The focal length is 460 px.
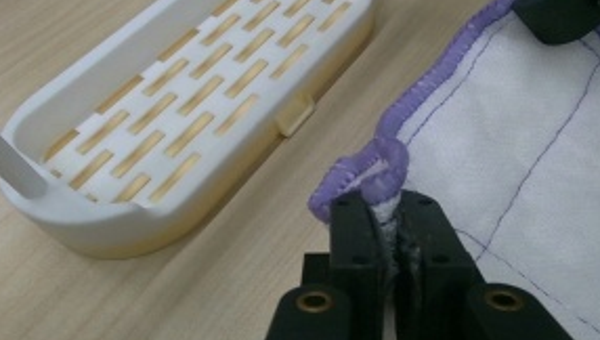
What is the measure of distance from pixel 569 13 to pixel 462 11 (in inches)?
3.79

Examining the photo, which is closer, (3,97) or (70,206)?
(70,206)

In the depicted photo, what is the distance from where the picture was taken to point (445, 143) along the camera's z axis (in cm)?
12.0

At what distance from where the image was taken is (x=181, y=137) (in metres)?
0.162

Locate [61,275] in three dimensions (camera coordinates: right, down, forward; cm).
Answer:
(-7.5, 3.4, 15.0)

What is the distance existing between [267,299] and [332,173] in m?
0.048

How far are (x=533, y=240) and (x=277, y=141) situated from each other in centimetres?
9.6

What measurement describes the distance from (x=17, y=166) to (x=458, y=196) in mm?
116

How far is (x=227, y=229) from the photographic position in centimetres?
15.4

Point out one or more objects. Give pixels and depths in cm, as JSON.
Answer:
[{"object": "tray", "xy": [191, 78], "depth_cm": 17.8}]

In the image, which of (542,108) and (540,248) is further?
(542,108)

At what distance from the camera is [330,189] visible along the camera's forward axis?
112 mm

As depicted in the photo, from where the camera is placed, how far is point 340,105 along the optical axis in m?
0.180

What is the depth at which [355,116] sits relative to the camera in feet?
0.578

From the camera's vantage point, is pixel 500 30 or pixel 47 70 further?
pixel 47 70

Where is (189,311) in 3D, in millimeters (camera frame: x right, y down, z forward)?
(-33, 43, 139)

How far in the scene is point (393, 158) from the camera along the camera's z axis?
112 mm

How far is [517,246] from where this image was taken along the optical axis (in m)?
0.106
